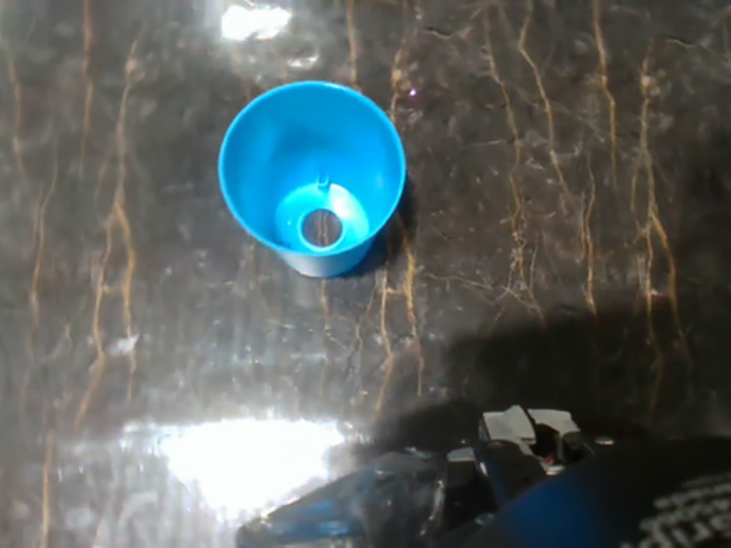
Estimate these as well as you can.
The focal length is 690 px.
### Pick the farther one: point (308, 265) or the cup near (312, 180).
cup near (312, 180)

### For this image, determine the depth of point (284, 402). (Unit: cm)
35.7

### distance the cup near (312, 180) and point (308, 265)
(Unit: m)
0.068

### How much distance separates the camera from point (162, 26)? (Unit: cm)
39.7

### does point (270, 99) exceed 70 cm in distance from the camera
Nope

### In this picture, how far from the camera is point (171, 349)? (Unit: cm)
36.1

